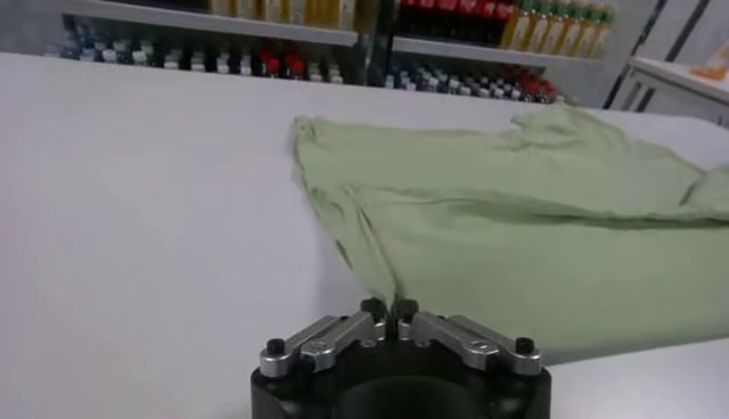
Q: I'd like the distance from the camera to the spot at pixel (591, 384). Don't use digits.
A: Twenty-two centimetres
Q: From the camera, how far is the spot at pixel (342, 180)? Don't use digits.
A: Thirty-four centimetres
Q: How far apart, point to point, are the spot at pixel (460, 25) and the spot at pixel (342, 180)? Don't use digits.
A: One hundred fifteen centimetres
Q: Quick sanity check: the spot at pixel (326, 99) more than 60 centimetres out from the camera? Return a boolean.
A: False
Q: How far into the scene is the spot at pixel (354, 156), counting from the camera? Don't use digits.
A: Thirty-eight centimetres
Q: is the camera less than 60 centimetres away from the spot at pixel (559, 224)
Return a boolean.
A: True
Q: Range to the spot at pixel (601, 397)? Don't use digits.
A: Twenty-two centimetres
